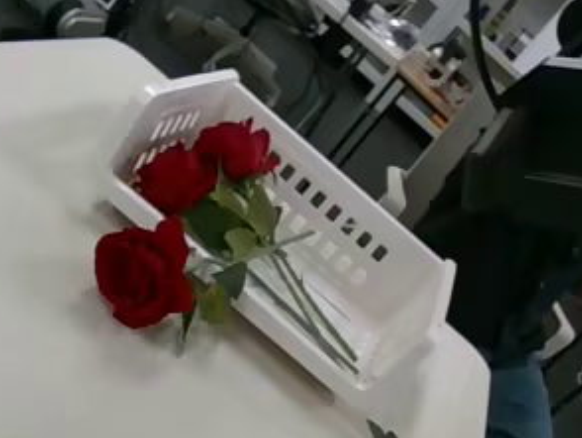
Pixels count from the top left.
width of the red rose at (135, 276) in scene (millimeters) = 69
the red rose at (135, 276) z distance from camera (millimeters) = 624
